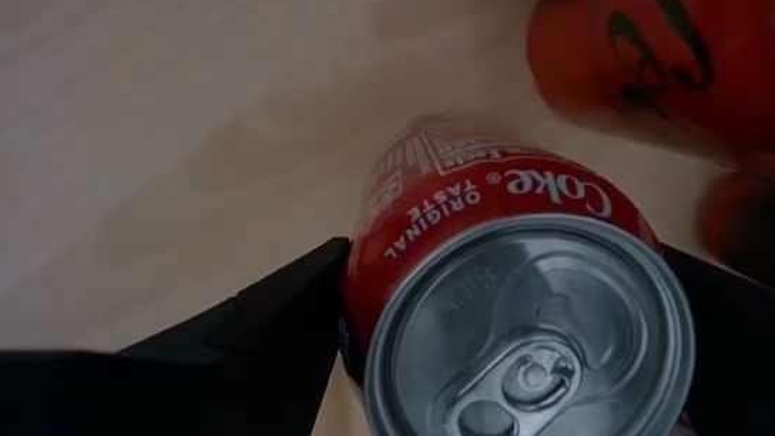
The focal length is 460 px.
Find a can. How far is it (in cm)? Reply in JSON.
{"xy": [519, 327], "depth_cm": 7.6}
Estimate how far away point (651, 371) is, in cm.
7.8
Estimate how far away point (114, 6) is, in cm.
15.8
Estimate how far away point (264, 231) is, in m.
0.183
